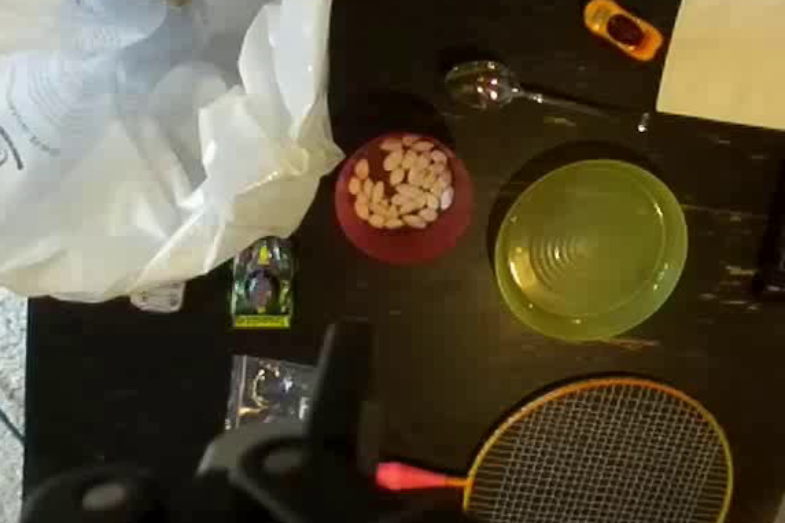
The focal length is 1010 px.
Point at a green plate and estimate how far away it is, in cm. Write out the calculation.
Pixel: (593, 234)
Endpoints: (496, 249), (685, 249)
Size in pixels = 685 - 496 = 189 px
Real size ~ 18.0 cm
Depth = focal length * real size / size in pixels = 1010 * 18.0 / 189 = 96.2 cm
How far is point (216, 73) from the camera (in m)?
0.729
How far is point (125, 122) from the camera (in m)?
0.717
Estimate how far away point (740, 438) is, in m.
1.058
